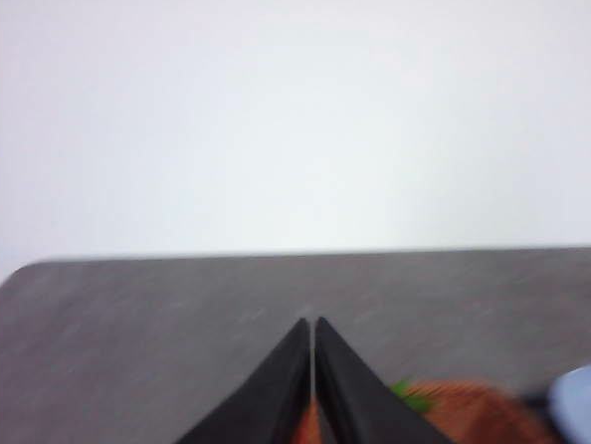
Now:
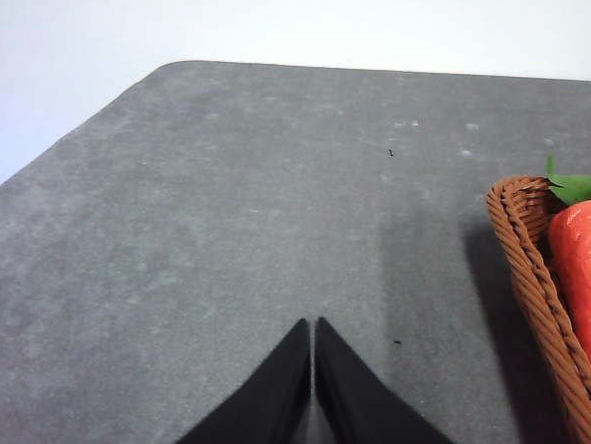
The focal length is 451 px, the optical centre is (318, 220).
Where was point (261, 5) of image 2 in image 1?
[115, 212]
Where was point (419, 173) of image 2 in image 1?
hidden
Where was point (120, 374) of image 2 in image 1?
out of view
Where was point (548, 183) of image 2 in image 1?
hidden
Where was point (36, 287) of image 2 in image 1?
out of view
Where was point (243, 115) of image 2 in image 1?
[100, 327]
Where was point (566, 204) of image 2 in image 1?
hidden
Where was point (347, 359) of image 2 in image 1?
on the gripper
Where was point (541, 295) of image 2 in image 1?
out of view
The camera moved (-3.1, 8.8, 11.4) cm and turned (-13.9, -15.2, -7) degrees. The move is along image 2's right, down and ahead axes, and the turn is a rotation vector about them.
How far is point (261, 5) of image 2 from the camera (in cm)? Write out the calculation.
In image 1: (115, 212)
Lens distortion: small
Without the rotation = (115, 212) rotated by (13.9, 15.2, 7) degrees = (250, 88)
Shift in y = 88 − 5 = 83 px
Pixels from centre = 88 − 220 = -132 px
Depth = (focal length × move down − pixels from centre × move ahead) ÷ shift = (451 × 8.8 − (-132) × 11.4) ÷ 83 = (3968.8 − (-1504.8)) ÷ 83 = 5473.6 ÷ 83 = 65.9 cm
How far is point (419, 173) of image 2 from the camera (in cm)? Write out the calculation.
In image 1: hidden, so can't triangulate
Depth ≈ 43.9 cm
